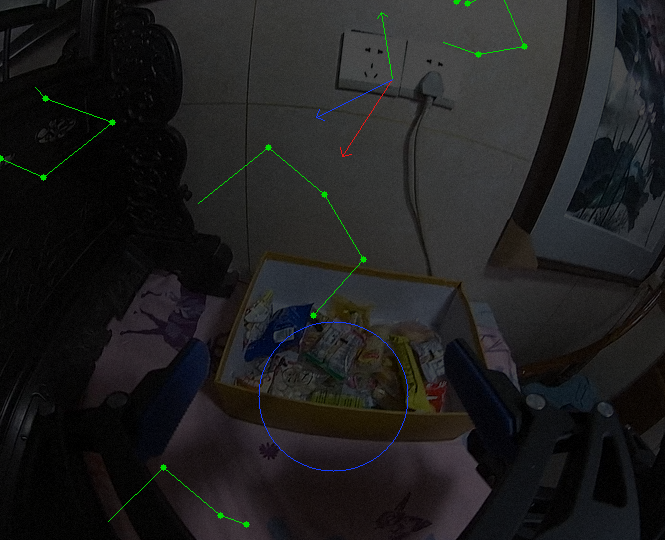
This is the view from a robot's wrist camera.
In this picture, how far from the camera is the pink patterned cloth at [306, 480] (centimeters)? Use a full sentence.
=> From the lens, the pink patterned cloth at [306, 480] is about 29.5 centimeters away.
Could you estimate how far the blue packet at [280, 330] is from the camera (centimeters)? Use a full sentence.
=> The camera sees the blue packet at [280, 330] at a depth of 38.6 centimeters.
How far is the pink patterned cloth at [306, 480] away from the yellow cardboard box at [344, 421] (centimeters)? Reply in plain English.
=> Straight-line distance, the pink patterned cloth at [306, 480] to the yellow cardboard box at [344, 421]: 11.0 centimeters.
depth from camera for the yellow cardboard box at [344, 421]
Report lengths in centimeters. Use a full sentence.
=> The camera is separated from the yellow cardboard box at [344, 421] by 28.9 centimeters.
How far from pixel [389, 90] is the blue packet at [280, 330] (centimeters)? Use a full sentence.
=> The blue packet at [280, 330] and pixel [389, 90] sit about 36.4 centimeters from each other.
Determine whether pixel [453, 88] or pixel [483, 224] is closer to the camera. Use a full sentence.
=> Of pixel [453, 88] and pixel [483, 224], nearest the camera position is pixel [453, 88].
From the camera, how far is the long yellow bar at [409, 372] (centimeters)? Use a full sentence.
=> In camera coordinates, the long yellow bar at [409, 372] has a depth of 34.2 centimeters.
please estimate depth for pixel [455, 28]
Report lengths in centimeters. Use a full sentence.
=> Seen from the camera, pixel [455, 28] lies at a depth of 26.7 centimeters.
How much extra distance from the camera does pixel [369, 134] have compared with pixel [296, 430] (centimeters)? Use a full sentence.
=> The camera's distance to pixel [369, 134] is greater than its distance to pixel [296, 430] by 5.1 centimeters.
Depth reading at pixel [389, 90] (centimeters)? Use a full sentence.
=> Pixel [389, 90] sits 33.7 centimeters from the camera.
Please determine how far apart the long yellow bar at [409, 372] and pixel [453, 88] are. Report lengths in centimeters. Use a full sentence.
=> The estimated distance from pixel [453, 88] to the long yellow bar at [409, 372] is 38.8 centimeters.
